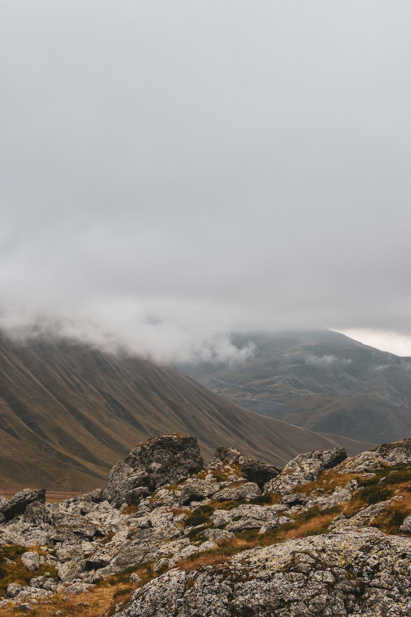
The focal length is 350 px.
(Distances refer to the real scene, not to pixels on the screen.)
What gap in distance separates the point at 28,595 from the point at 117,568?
8486mm

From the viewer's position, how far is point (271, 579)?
672 inches

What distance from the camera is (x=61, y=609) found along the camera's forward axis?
25656 millimetres

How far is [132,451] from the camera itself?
72938mm

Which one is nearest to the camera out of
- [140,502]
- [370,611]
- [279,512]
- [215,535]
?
[370,611]

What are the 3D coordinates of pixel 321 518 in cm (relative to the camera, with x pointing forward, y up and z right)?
(2917, -1736, 955)

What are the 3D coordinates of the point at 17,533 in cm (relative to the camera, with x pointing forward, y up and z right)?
(4431, -2823, -2359)

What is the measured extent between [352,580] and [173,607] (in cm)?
897

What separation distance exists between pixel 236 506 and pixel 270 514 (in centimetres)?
881

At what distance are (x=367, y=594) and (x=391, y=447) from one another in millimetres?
42213

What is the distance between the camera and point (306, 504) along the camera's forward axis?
39.7 metres

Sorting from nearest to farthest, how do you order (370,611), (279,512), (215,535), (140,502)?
(370,611)
(215,535)
(279,512)
(140,502)

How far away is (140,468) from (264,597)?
5785 centimetres

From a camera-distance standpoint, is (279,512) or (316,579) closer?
(316,579)

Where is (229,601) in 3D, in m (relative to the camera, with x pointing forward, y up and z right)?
(16.98, -14.06, 1.18)

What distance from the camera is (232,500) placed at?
5025 centimetres

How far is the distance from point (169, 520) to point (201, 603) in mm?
32412

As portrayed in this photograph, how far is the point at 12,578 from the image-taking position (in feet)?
104

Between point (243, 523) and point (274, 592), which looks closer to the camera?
point (274, 592)

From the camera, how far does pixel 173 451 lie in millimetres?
72125

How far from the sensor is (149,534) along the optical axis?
4116 centimetres

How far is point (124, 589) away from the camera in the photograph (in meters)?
27.0

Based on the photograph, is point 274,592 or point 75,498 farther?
point 75,498
